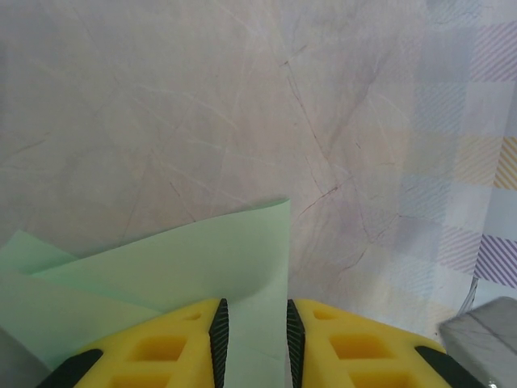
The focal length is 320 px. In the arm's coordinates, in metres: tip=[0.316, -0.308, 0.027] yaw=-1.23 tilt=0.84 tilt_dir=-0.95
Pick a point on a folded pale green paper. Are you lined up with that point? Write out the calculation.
Folded pale green paper: at (202, 250)
Spot straight below the gripper: (230, 300)
Offset right in the image ≈ -0.010 m
Offset up in the image ≈ 0.020 m
Image right, in the arm's axes = (cos(yaw), sin(yaw)) = (cos(-1.23), sin(-1.23)) = (0.334, -0.942)
Image up, in the arm's axes = (-sin(yaw), cos(yaw)) = (0.942, 0.334)
Move = offset right × image right + offset up × image up = -0.010 × (0.334, -0.942) + 0.020 × (0.942, 0.334) = (0.015, 0.016) m
Target = tip + move = (0.316, -0.308) + (0.015, 0.016) = (0.331, -0.292) m
Length of the move = √(0.015² + 0.016²) = 0.022 m
Lined up (within 0.02 m)? 0.022 ≥ 0.02, so no
